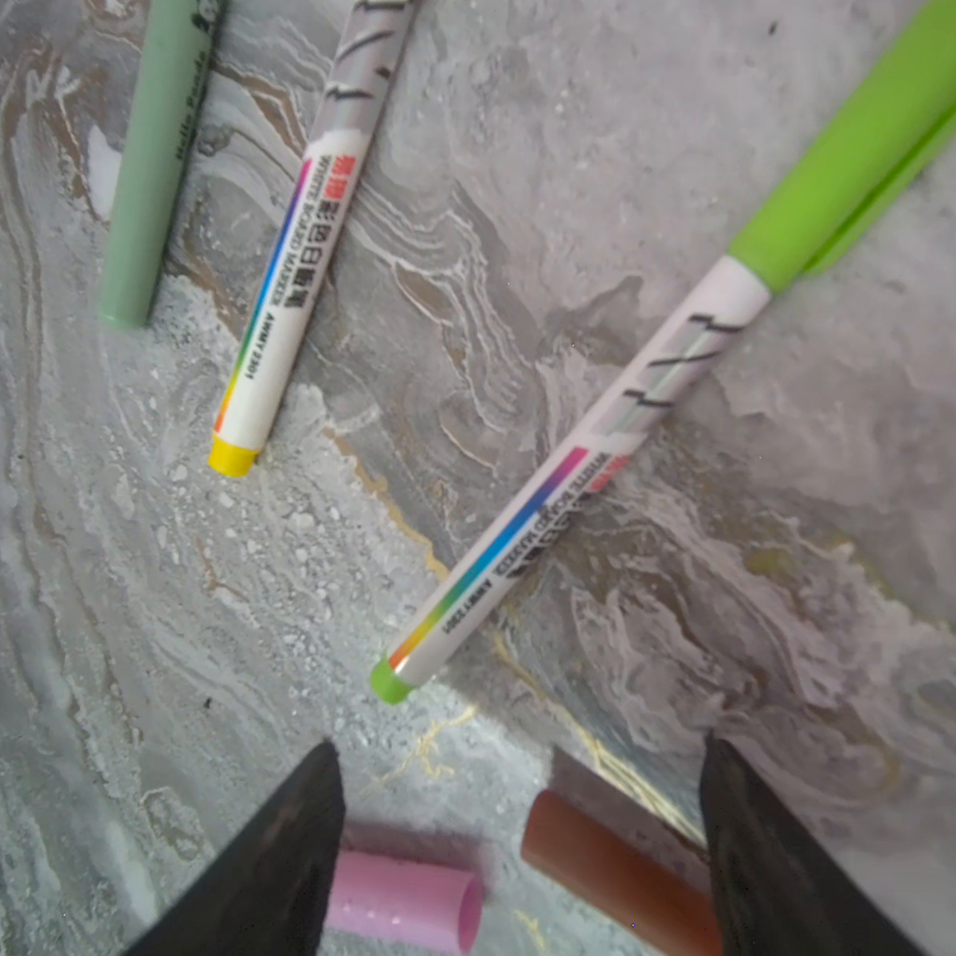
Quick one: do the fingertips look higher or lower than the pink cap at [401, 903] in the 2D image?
The fingertips are higher in the 2D image.
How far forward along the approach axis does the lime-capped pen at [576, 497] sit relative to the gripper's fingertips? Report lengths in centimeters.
The lime-capped pen at [576, 497]: 2.0 centimeters.
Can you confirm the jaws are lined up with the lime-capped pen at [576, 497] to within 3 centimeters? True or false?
false
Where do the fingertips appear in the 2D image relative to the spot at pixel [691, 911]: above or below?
The fingertips appear above the spot at pixel [691, 911] in the 2D image.
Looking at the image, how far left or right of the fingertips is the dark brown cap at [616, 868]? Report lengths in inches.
Should be 0.8 inches to the right.
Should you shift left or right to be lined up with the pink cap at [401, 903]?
Should be left.
